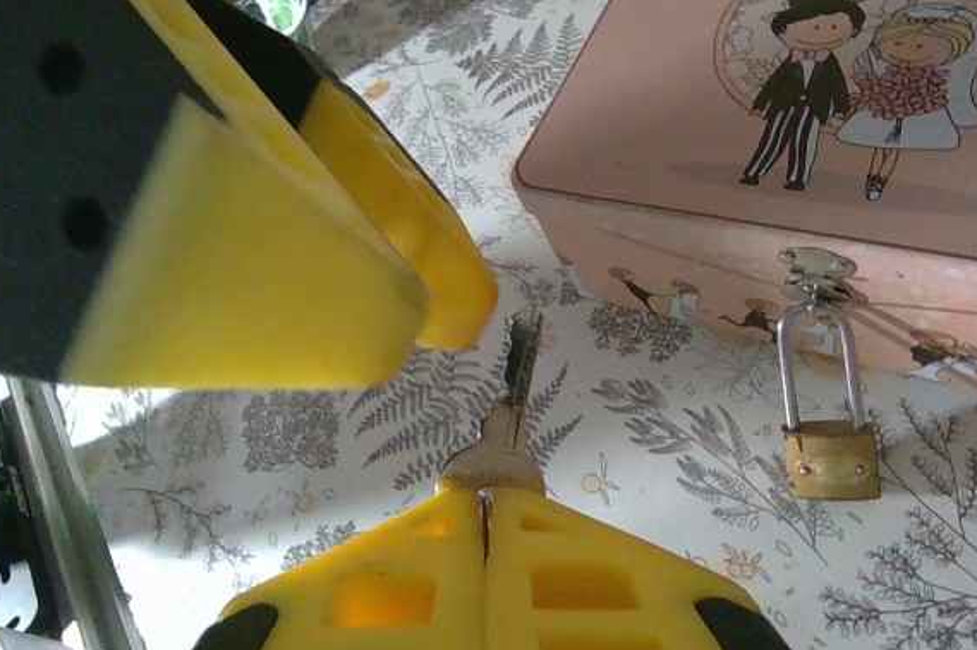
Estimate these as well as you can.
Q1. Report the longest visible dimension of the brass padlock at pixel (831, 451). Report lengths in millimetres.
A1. Roughly 73mm.

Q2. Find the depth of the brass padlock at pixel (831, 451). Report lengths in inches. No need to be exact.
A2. 9in.

